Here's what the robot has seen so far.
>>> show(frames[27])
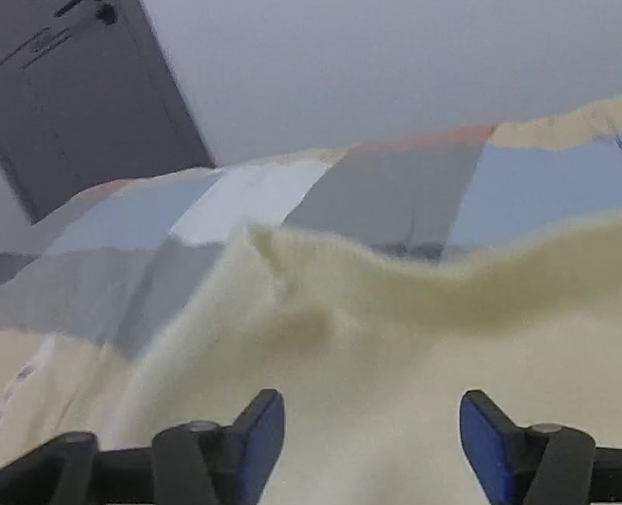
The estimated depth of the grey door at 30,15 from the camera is 136 centimeters.
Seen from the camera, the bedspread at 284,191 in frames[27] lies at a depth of 56 centimeters.
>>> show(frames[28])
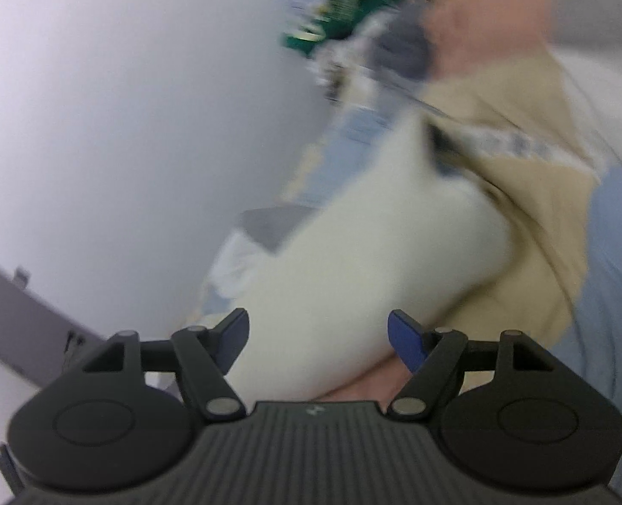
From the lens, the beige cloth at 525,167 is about 20 centimeters away.
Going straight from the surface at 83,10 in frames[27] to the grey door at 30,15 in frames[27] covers 24 centimeters.
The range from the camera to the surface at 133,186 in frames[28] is 105 centimeters.
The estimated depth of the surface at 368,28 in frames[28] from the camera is 78 centimeters.
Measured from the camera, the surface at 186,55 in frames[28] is 87 centimeters away.
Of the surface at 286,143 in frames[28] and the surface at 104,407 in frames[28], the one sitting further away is the surface at 286,143 in frames[28].
